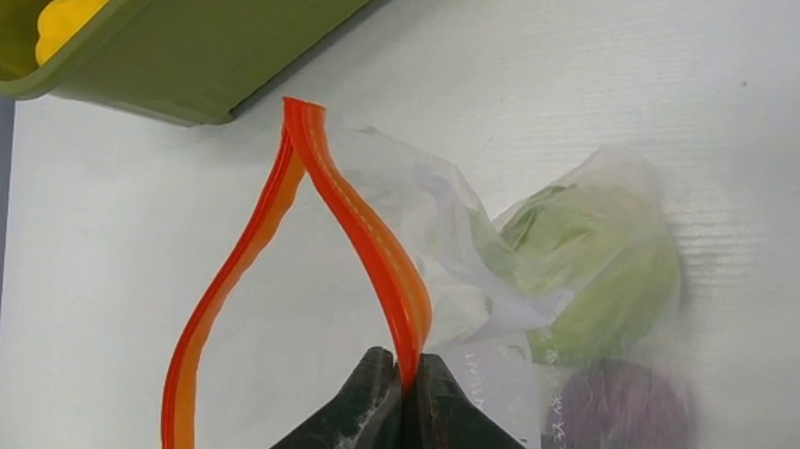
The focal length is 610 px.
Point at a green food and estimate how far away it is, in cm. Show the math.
Position in the image: (589, 241)
Edges: (548, 187), (628, 346)
Size in the image = √((628 − 548)² + (346 − 187)²) = 178 px
Actual size ≈ 10.9 cm
Distance from the camera = focal length × actual size / size in the image = 610 × 10.9 / 178 = 37.4 cm
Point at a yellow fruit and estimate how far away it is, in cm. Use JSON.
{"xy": [70, 3], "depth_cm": 40.2}
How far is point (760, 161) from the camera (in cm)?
33.0
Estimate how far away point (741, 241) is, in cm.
33.2
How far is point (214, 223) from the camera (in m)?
0.51
